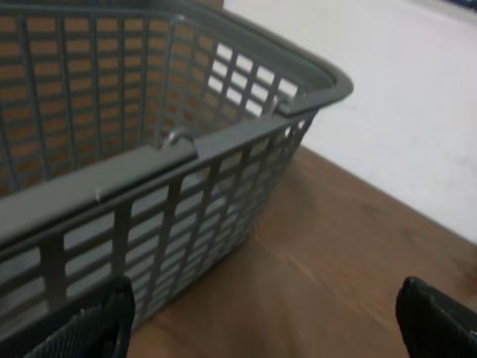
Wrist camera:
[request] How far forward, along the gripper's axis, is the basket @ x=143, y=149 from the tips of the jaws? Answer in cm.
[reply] Close to 6.4 cm.
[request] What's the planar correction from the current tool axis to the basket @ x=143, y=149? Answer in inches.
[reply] It's 2.1 in left and 0.8 in up in the gripper's frame.
